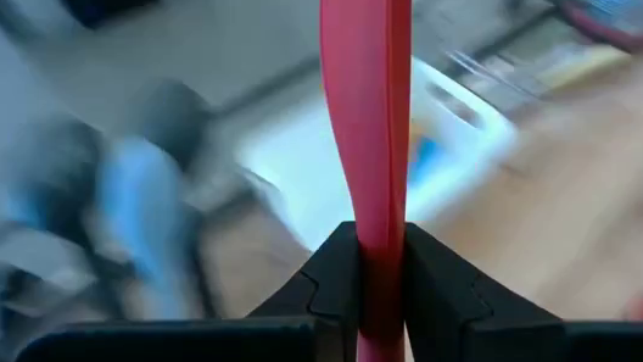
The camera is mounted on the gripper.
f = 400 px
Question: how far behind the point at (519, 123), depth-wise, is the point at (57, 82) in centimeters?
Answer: Roughly 161 cm

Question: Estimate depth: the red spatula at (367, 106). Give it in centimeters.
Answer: Roughly 8 cm

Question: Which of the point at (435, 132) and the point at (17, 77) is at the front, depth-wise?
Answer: The point at (435, 132)

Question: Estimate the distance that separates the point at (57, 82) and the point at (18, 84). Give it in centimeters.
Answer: Roughly 21 cm

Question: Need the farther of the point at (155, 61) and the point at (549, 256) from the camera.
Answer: The point at (155, 61)

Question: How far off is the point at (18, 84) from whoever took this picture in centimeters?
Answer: Roughly 205 cm

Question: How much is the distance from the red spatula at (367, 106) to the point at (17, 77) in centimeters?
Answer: Roughly 260 cm

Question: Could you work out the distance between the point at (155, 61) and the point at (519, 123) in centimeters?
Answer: Roughly 202 cm

